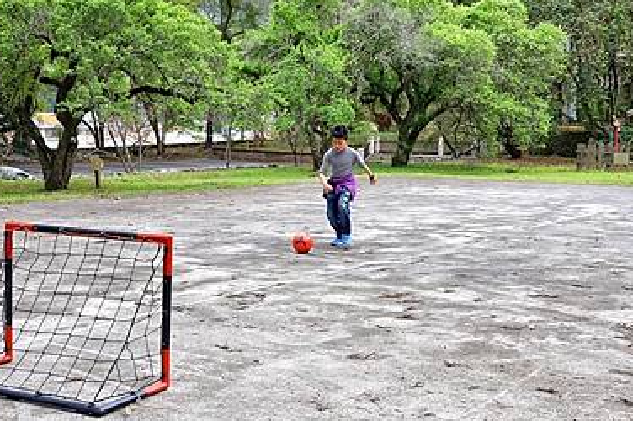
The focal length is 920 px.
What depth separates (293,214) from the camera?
54.4ft

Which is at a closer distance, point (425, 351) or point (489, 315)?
point (425, 351)

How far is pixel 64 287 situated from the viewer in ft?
29.6

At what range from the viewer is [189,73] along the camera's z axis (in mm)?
21981

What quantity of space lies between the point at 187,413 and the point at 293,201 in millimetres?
14845

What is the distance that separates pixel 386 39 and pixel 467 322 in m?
22.9

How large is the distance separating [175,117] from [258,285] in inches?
553

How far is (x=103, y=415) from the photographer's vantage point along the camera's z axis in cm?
497

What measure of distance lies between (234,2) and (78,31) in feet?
95.7

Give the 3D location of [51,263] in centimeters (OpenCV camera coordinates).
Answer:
(-306, 61, 1058)

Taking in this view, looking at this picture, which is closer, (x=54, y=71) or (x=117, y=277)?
(x=117, y=277)

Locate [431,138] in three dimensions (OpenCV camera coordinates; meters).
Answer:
(5.56, -3.45, 44.04)

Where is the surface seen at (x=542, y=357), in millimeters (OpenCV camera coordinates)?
(1554, 1010, 6292)

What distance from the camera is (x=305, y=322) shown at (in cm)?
737

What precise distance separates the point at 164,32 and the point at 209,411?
16826 millimetres

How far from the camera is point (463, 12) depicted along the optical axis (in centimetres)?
3158

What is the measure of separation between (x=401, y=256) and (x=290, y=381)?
5574mm

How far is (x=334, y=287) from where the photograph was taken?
8.98 m

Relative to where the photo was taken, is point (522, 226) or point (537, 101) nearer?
point (522, 226)

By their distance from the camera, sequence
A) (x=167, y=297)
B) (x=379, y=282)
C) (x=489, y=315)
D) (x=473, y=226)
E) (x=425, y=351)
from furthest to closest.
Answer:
(x=473, y=226)
(x=379, y=282)
(x=489, y=315)
(x=425, y=351)
(x=167, y=297)

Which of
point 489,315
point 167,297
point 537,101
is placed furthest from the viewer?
point 537,101

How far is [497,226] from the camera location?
14.7 m

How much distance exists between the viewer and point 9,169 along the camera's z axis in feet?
99.9
